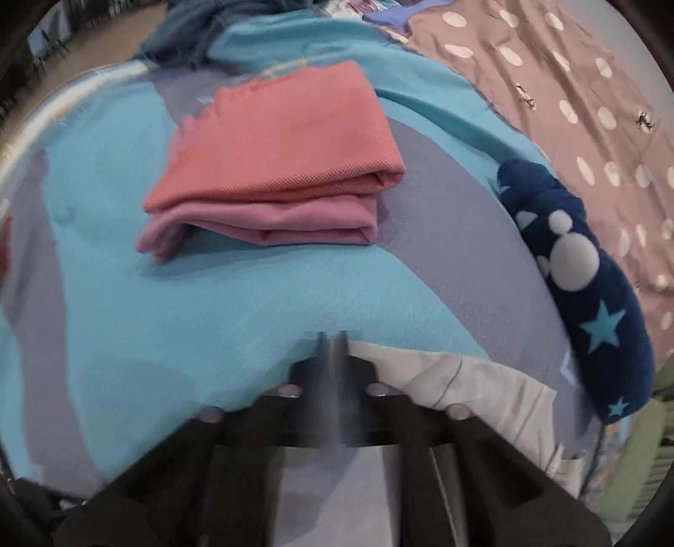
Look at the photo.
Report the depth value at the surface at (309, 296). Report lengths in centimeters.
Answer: Around 14.3 centimeters.
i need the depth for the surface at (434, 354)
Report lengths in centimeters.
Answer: The camera is 13.0 centimeters from the surface at (434, 354).
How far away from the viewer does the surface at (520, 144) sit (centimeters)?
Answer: About 28.1 centimeters.
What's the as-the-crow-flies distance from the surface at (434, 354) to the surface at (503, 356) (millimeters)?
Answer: It comes to 63 millimeters.
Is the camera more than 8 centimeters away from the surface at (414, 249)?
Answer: Yes
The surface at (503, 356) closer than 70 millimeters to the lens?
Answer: No
